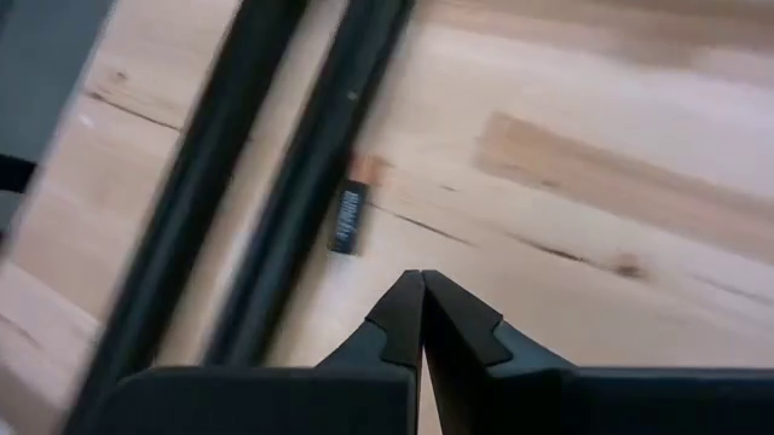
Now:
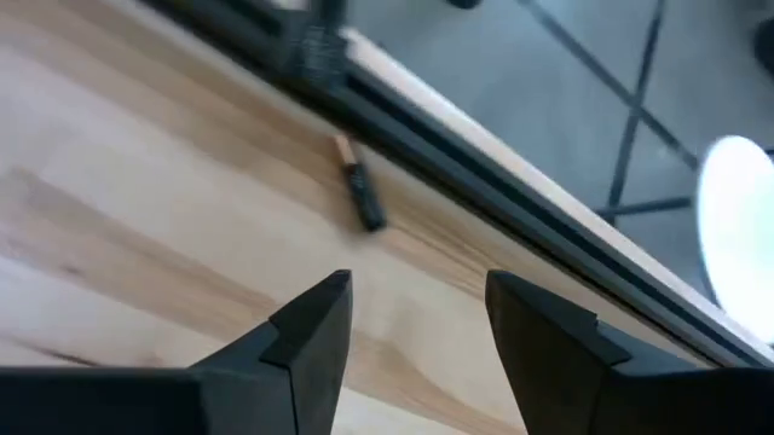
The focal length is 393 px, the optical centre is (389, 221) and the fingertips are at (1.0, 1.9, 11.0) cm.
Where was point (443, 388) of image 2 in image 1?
out of view
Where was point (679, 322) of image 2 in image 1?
out of view
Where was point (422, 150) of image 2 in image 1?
out of view
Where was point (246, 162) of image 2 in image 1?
[683, 61]
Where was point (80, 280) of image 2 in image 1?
[558, 191]
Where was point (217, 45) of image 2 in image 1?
out of view
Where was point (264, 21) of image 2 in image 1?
out of view
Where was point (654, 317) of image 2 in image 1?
out of view
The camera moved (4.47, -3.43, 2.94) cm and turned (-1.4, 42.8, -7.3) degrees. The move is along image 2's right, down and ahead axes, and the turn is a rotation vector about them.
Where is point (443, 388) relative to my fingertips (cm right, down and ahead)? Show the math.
In image 1: out of view, so can't triangulate
Estimated depth ≈ 18.1 cm
Right of the camera = (x - centre x) * depth / focal length = (443 - 389) * 18.1 / 393 = 2.5 cm
Down from the camera = (y - centre y) * depth / focal length = (388 - 221) * 18.1 / 393 = 7.7 cm
From the fingertips = (right, down, depth) - fingertips = (2.5, 7.7, 18.1) - (1.0, 1.9, 11.0) = (1.5, 5.8, 7.1) cm
Would closing now pinch that exact spot? no
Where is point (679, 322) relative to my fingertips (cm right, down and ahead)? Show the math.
In image 1: out of view, so can't triangulate
Estimated depth ≈ 25.4 cm
Right of the camera ≈ 19.0 cm
Down from the camera ≈ 6.6 cm
From the fingertips = (right, down, depth) - fingertips = (19.0, 6.6, 25.4) - (1.0, 1.9, 11.0) = (18.0, 4.7, 14.4) cm
Would closing now pinch that exact spot? no
